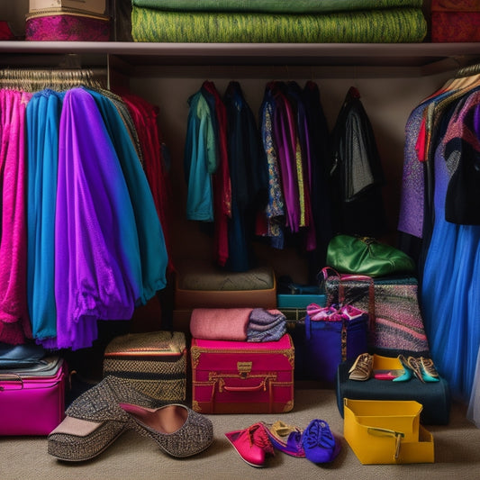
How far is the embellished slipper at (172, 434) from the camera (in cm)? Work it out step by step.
Opposite edges: (120, 404), (212, 443)
Actual span parallel to the image plane ≈ 35.7 cm
Span in the image = √((212 − 120)² + (443 − 404)²) = 100 px
Focal length ≈ 640 px
Depth = focal length × actual span ÷ span in the image = 640 × 35.7 ÷ 100 = 228.5 cm
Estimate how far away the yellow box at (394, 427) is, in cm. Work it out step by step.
Opposite edges: (343, 435), (432, 435)
Actual span parallel to the image plane ≈ 30.7 cm
Span in the image = 432 − 343 = 89 px
Depth = focal length × actual span ÷ span in the image = 640 × 30.7 ÷ 89 = 220.8 cm
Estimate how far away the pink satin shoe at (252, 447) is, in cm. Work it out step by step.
Opposite edges: (244, 428), (259, 467)
Actual span parallel to the image plane ≈ 15.0 cm
Span in the image = √((259 − 244)² + (467 − 428)²) = 42 px
Depth = focal length × actual span ÷ span in the image = 640 × 15.0 ÷ 42 = 228.6 cm
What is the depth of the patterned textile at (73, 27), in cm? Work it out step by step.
Opposite edges: (25, 27), (110, 27)
Actual span parallel to the image plane ≈ 36.3 cm
Span in the image = 110 − 25 = 85 px
Depth = focal length × actual span ÷ span in the image = 640 × 36.3 ÷ 85 = 273.3 cm
